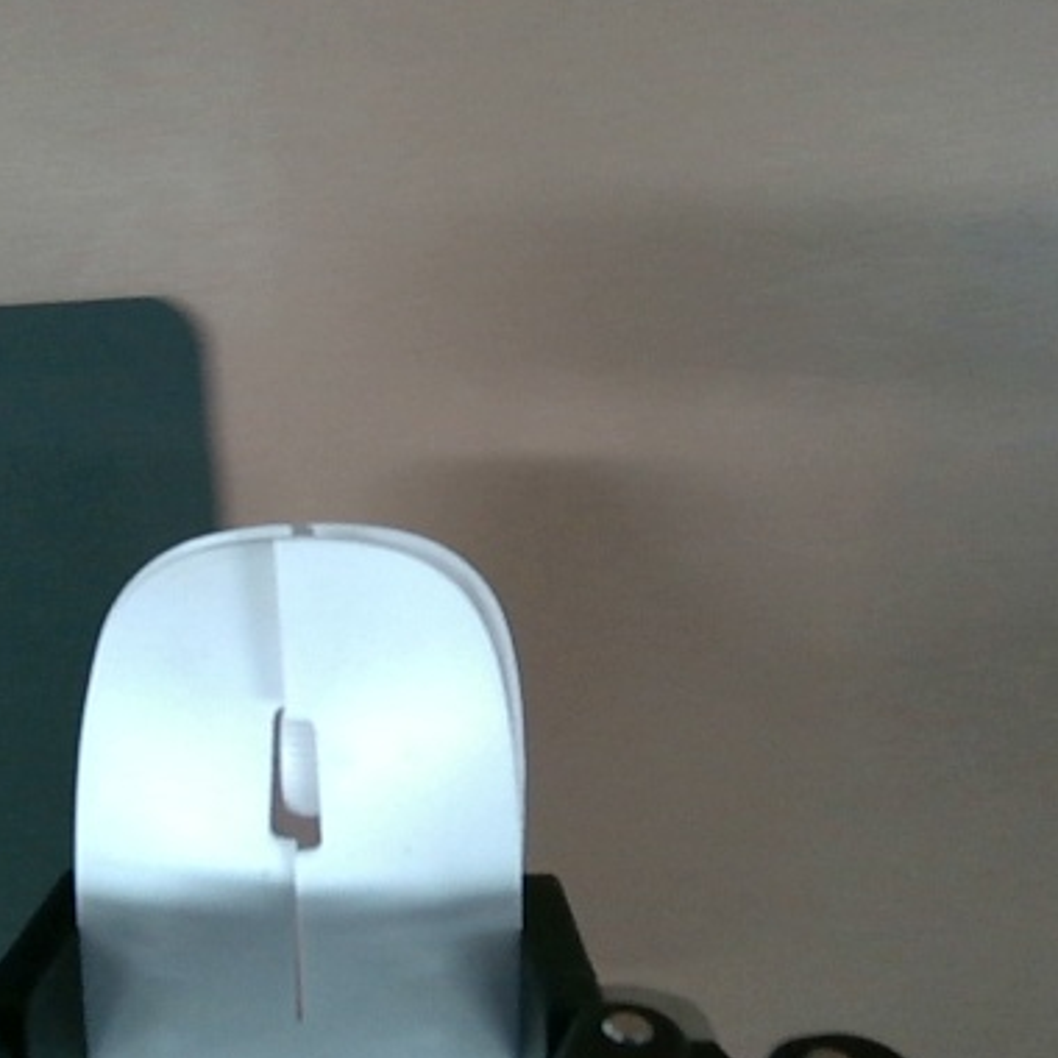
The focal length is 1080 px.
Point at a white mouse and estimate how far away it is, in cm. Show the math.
Location: (302, 847)
Opposite edges: (76, 867), (519, 867)
Size in pixels = 519 - 76 = 443 px
Actual size ≈ 5.7 cm
Depth = focal length * actual size / size in pixels = 1080 * 5.7 / 443 = 13.9 cm
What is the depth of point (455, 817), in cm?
13.5
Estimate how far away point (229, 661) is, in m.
0.136
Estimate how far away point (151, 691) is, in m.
0.137
